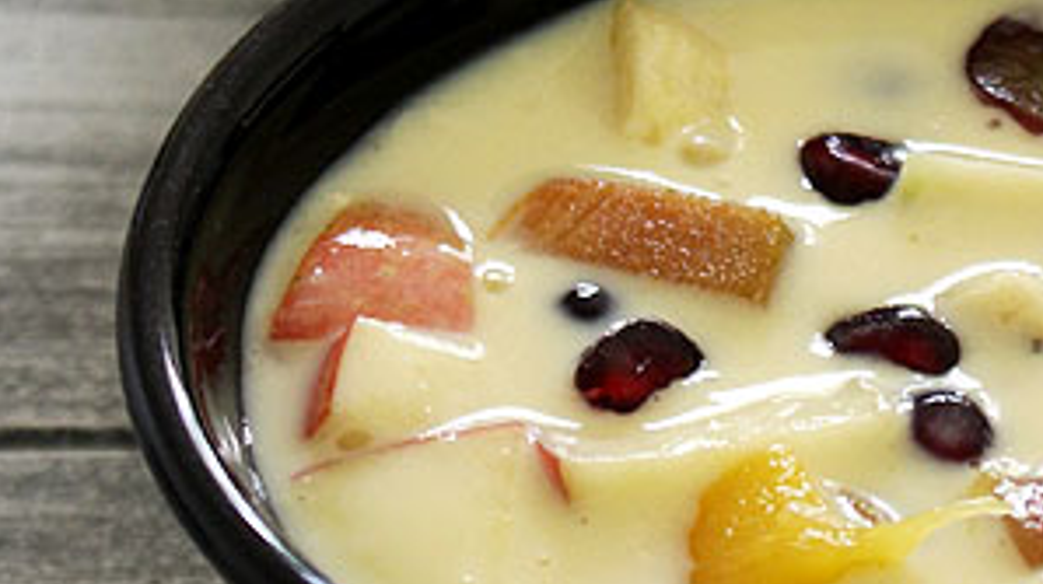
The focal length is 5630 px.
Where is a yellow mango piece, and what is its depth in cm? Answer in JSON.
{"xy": [789, 536], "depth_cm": 47.6}
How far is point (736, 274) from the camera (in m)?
0.51
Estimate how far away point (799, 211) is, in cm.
52.2
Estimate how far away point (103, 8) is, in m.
0.63
